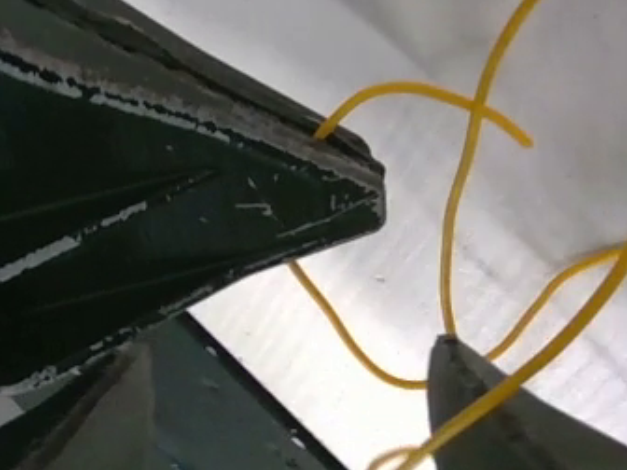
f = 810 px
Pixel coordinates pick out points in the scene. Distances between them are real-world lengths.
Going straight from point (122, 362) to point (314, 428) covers 0.12 m.
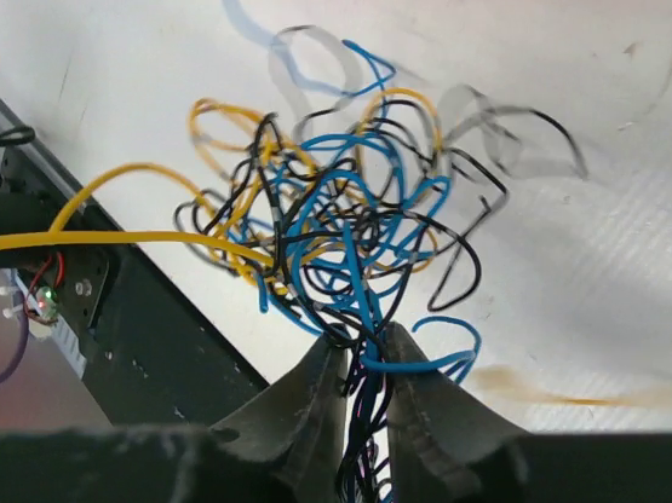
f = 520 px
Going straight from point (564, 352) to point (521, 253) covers 0.05 m.
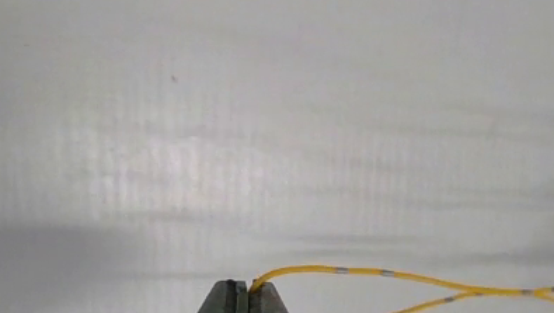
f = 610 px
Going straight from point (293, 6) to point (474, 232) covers 0.12 m.
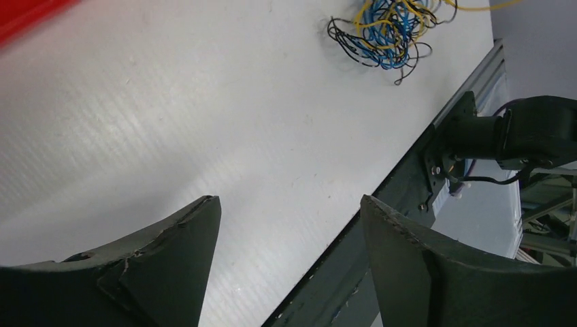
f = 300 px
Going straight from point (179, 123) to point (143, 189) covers 0.04 m.
